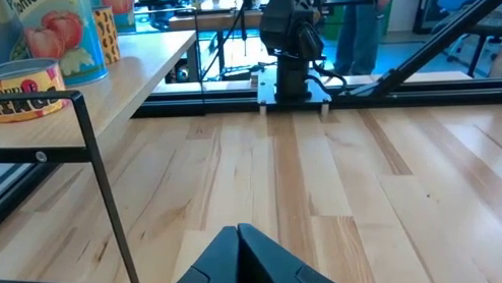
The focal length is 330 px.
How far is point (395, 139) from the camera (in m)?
0.469
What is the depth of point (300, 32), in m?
0.514
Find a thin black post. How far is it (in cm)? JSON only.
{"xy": [77, 98], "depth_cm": 18.9}
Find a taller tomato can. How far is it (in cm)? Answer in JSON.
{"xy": [55, 15], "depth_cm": 28.2}
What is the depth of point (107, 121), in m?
0.235
